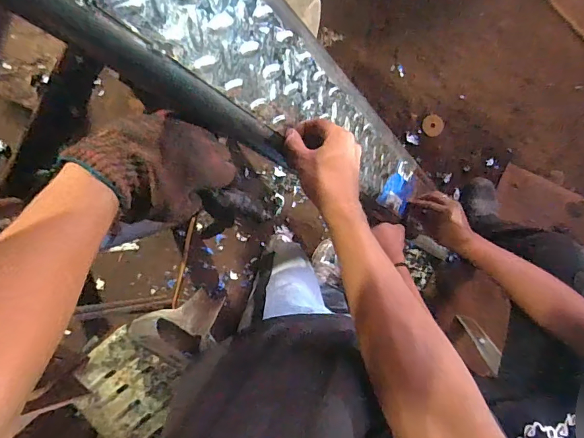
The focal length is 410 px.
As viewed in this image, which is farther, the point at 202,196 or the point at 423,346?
the point at 202,196

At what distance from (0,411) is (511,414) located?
67.3 cm

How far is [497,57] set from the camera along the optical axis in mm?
1271

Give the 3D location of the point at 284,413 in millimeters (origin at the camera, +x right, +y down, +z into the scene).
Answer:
(-5, 153, 322)

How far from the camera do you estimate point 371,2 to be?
1220 millimetres

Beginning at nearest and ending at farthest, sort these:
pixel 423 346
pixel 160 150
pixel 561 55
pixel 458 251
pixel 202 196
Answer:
pixel 423 346
pixel 160 150
pixel 202 196
pixel 458 251
pixel 561 55

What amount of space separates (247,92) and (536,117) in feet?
4.02

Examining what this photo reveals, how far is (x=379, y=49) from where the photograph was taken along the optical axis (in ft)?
4.10

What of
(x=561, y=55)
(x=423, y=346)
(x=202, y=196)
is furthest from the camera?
(x=561, y=55)

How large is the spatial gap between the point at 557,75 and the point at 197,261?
128.3cm

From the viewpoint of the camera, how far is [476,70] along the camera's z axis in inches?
51.36

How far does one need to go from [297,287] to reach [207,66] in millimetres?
390

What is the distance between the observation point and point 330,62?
1.593 ft

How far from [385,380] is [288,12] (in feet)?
1.18

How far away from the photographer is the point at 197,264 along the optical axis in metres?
1.31

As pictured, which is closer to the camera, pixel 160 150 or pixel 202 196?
pixel 160 150

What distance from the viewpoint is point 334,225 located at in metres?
0.38

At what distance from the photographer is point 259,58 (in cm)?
40.0

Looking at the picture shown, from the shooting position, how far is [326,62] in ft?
1.56

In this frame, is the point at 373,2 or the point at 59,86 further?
the point at 373,2

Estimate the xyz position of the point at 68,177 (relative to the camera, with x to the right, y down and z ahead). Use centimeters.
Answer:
(-17.2, -3.2, 33.8)

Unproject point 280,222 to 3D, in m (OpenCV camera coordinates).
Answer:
(-0.033, 0.011, 1.280)

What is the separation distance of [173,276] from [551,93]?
4.397 feet
